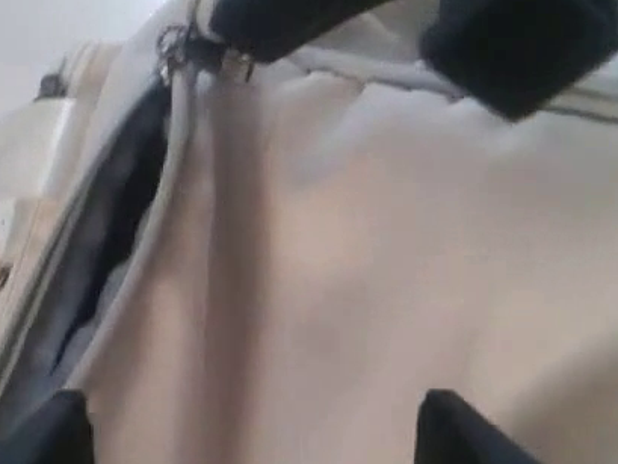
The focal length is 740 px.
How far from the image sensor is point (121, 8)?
0.502 metres

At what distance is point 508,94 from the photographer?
117 mm

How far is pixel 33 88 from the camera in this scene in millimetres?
467

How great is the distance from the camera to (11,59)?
48.1cm

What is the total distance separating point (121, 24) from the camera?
0.493 meters

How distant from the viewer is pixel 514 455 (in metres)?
0.098
